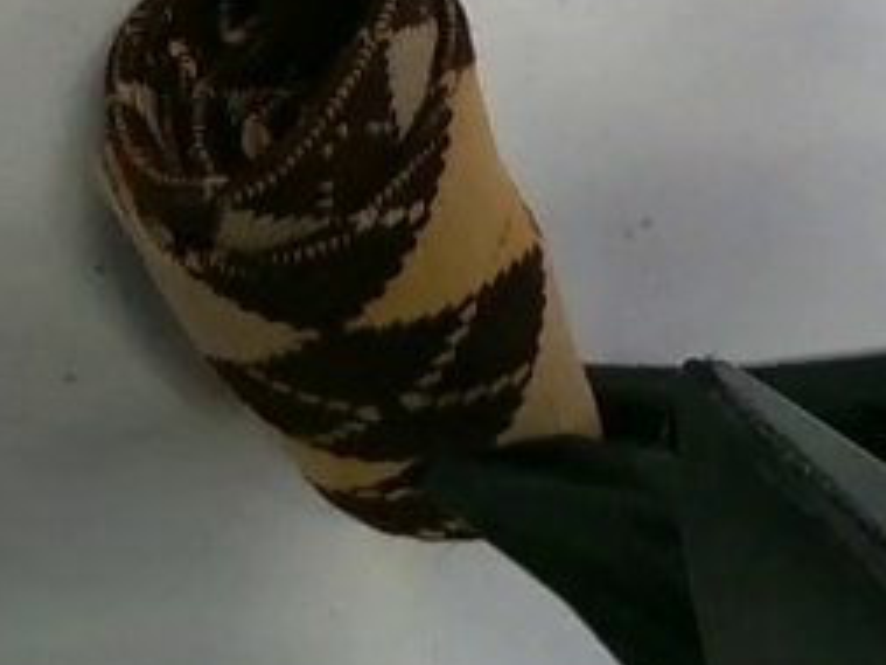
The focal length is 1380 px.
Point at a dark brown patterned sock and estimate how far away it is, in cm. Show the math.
Location: (327, 218)
Edge pixels: (155, 275), (496, 158)
Size in pixels = sqrt((496 - 155)^2 + (275 - 158)^2) = 361 px
Real size ≈ 4.9 cm
Depth = focal length * real size / size in pixels = 1380 * 4.9 / 361 = 18.7 cm
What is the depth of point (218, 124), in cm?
19.1
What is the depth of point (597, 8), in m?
0.287
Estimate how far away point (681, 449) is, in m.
0.148
